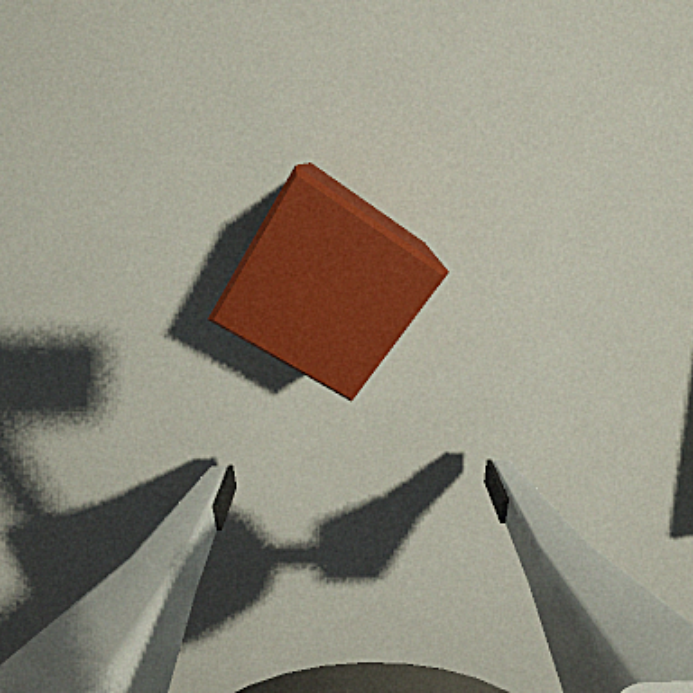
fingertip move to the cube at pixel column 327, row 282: 0.8 centimetres to the left; 7.9 centimetres up; 2.6 centimetres back
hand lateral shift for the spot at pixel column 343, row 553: 0.7 centimetres to the left
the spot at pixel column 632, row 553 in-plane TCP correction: 12.4 centimetres to the right; 6.1 centimetres down
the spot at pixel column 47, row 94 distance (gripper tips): 15.3 centimetres
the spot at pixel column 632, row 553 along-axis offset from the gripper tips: 1.6 centimetres
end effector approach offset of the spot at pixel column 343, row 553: 1.6 centimetres
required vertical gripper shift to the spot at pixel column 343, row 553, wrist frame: 5.8 centimetres down
